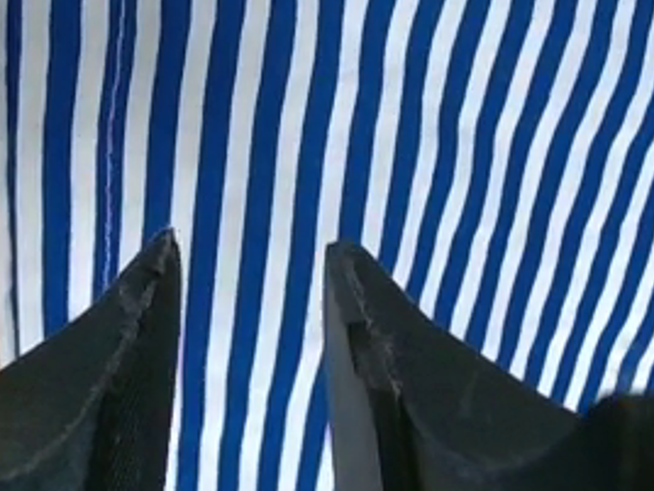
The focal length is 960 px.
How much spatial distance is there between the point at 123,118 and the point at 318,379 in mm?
80

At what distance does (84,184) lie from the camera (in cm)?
17.3

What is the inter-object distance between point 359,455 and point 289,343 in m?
0.118

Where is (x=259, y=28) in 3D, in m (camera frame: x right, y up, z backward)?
(-0.012, 0.039, -0.169)

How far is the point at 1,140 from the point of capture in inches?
6.44

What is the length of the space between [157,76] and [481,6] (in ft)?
0.209

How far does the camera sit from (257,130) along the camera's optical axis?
0.179 m

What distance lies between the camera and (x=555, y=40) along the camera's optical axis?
0.630ft

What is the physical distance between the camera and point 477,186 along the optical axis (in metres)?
0.205

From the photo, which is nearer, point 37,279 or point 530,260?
point 37,279

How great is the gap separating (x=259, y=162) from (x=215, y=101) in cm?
1.6

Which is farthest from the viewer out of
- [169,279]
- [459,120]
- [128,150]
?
[459,120]

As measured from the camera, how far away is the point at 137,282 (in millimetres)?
122

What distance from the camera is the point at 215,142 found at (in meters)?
0.178

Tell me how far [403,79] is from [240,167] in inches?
1.41

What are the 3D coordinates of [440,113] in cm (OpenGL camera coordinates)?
(2.3, 2.7, -19.2)

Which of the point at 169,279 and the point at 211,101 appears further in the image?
the point at 211,101

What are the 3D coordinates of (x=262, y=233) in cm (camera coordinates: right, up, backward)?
(-1.3, 0.3, -19.2)

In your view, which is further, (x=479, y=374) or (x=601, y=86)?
(x=601, y=86)

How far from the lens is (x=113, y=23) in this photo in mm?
159

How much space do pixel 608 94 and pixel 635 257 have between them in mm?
47

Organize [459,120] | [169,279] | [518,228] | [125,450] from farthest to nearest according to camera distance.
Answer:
1. [518,228]
2. [459,120]
3. [169,279]
4. [125,450]

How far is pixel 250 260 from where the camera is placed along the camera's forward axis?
19.5 centimetres
